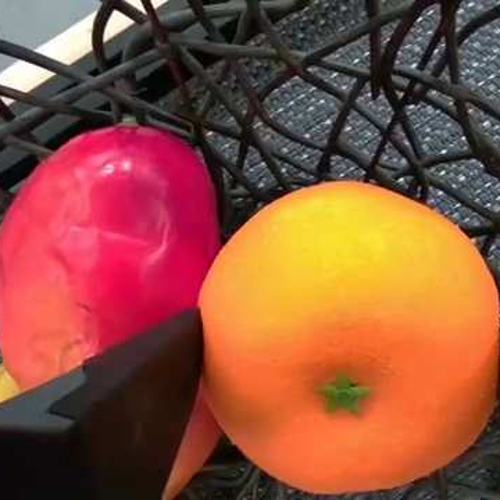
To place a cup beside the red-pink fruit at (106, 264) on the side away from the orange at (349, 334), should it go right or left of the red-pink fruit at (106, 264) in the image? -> left
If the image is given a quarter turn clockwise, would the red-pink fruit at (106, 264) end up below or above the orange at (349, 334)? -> above
